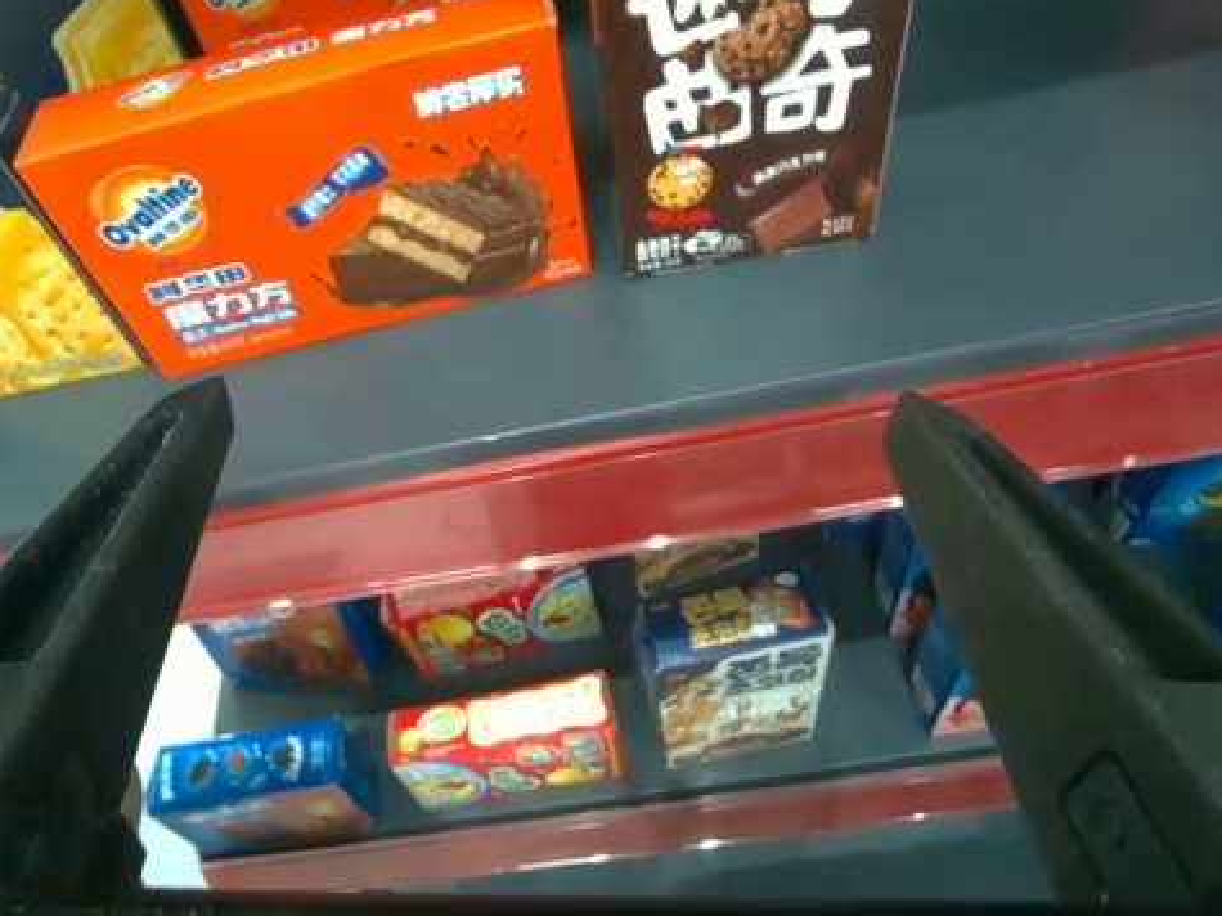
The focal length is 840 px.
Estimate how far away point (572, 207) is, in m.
0.296
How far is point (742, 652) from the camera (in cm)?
48.8
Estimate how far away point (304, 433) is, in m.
0.300
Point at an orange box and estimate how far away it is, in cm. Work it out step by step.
Pixel: (304, 191)
Edge pixels: (73, 250), (566, 123)
Size in the image = √((566 − 73)² + (250 − 123)²) = 509 px
Physical size ≈ 17.2 cm
Depth = focal length × physical size ÷ size in the image = 840 × 17.2 ÷ 509 = 28.4 cm
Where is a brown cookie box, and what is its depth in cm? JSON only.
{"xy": [752, 70], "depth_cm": 25.5}
